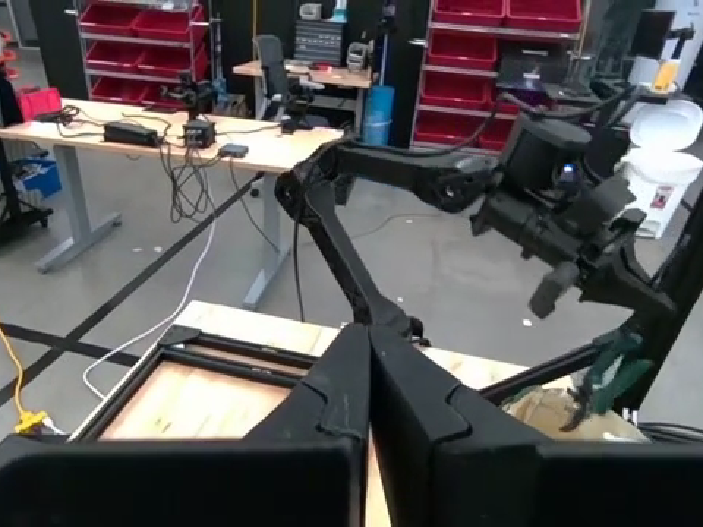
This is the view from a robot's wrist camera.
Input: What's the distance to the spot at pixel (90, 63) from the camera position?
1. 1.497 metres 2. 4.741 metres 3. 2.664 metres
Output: 2
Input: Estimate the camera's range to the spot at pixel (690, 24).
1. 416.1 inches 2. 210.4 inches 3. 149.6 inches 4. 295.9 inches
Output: 3
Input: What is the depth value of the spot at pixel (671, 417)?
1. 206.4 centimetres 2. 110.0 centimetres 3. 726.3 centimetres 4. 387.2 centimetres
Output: 1
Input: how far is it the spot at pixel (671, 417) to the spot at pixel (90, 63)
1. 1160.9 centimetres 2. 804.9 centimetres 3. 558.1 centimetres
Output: 3
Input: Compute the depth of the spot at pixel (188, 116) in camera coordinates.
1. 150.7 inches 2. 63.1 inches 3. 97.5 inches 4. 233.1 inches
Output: 3
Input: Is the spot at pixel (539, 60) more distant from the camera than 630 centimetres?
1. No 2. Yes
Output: 1
